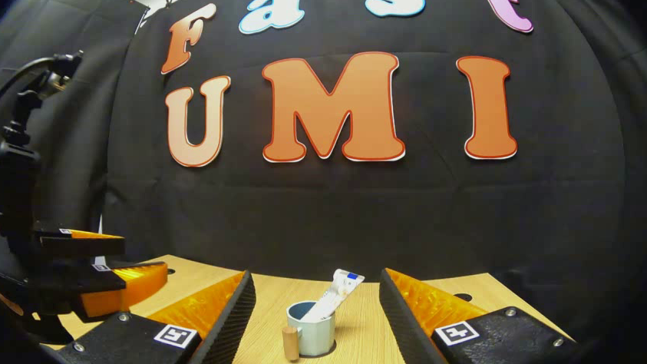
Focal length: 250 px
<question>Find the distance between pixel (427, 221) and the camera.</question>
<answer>About 544 mm.</answer>
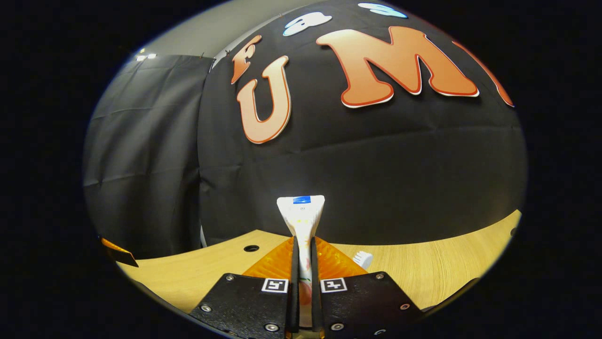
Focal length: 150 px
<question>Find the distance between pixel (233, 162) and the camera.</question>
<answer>About 575 mm.</answer>
